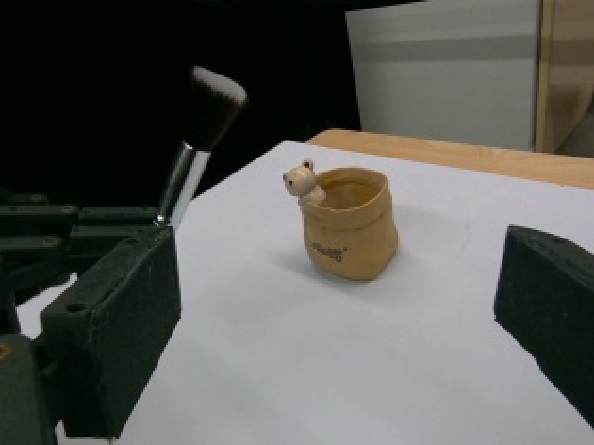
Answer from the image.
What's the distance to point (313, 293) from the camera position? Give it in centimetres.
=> 36.2 centimetres
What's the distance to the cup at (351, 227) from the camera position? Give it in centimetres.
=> 32.5 centimetres
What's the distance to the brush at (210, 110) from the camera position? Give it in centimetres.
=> 17.1 centimetres
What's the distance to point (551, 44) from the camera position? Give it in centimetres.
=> 124.9 centimetres
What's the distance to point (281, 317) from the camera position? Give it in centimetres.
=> 34.7 centimetres
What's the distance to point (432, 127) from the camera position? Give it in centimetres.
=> 160.4 centimetres
